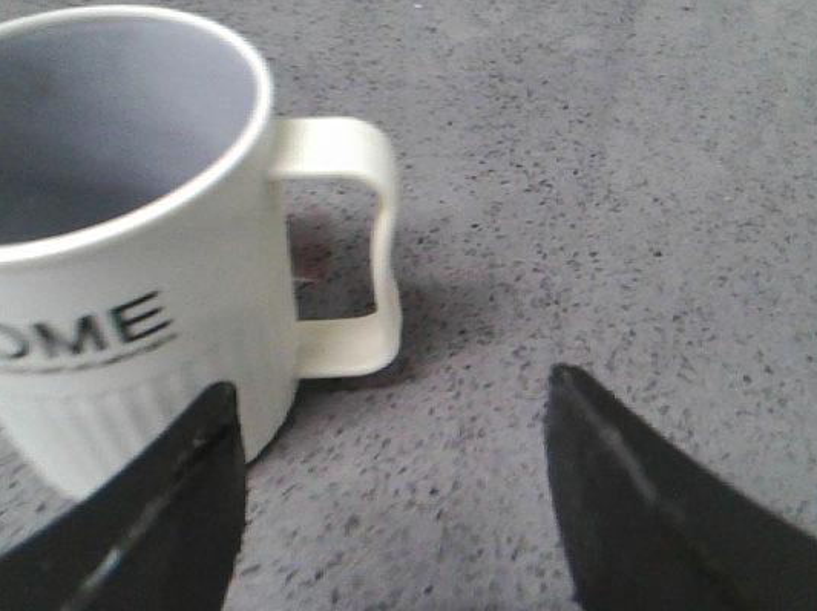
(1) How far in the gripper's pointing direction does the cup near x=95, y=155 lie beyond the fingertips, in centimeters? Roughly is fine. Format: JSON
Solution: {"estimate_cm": 8}
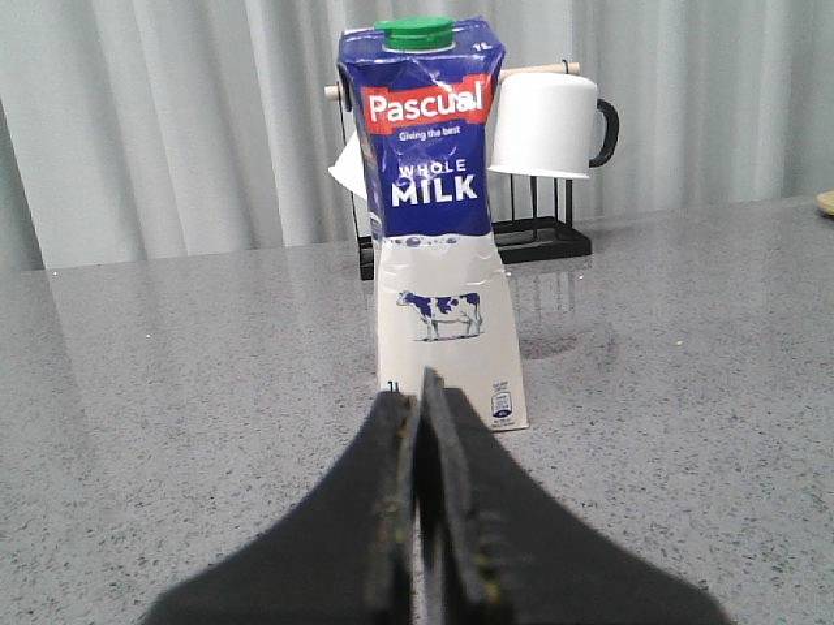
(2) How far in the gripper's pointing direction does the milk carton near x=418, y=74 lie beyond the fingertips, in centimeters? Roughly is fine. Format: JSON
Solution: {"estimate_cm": 18}
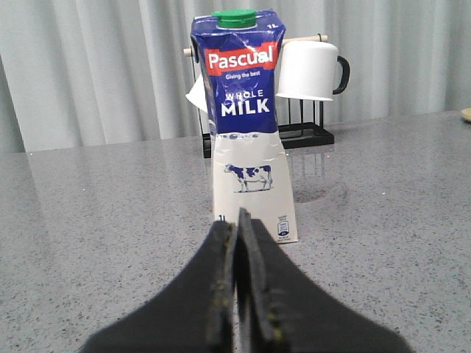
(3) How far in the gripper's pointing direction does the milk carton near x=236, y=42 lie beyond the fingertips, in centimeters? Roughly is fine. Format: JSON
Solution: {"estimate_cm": 18}
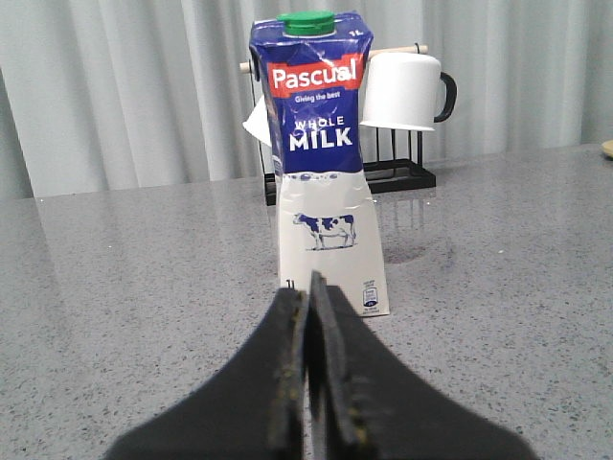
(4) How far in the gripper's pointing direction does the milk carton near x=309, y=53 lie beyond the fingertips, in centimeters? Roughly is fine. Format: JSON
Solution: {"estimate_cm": 18}
